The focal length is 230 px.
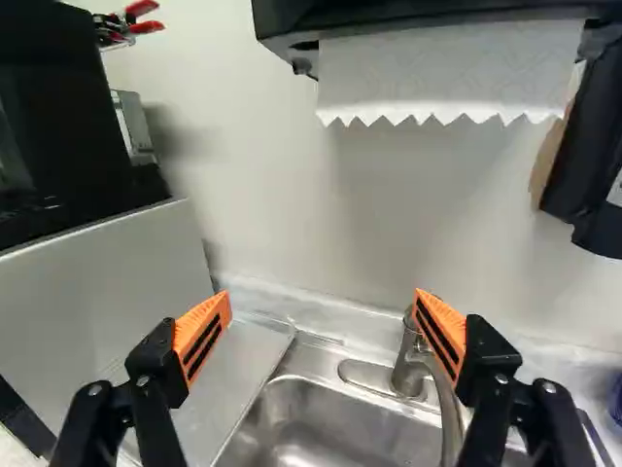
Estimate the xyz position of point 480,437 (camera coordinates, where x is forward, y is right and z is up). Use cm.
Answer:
(8.2, 5.8, -7.0)

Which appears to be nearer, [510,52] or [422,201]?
[510,52]

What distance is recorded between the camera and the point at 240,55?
1.336 ft

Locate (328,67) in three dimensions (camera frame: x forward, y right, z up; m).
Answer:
(0.209, 0.008, 0.159)

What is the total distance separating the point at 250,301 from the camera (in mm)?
616

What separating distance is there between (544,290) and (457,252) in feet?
0.52

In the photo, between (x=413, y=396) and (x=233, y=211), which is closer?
(x=413, y=396)

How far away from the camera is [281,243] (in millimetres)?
547

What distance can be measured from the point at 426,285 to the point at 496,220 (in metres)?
0.17

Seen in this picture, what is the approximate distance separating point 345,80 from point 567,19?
15.8 centimetres

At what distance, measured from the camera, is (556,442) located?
78 mm

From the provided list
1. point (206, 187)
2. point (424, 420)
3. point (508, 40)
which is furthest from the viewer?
point (206, 187)

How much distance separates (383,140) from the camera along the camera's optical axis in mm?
388

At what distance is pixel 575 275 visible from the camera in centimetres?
37.0

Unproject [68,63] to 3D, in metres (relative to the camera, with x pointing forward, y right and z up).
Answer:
(0.302, -0.348, 0.249)

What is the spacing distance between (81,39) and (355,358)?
2.332 ft

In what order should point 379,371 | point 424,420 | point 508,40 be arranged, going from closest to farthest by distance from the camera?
point 508,40, point 424,420, point 379,371

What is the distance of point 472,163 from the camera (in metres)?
0.36

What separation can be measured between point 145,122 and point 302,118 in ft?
1.02

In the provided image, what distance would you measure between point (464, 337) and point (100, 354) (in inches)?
20.40

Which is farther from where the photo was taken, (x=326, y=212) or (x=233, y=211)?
(x=233, y=211)

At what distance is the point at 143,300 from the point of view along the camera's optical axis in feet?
1.40

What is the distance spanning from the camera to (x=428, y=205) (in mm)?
407
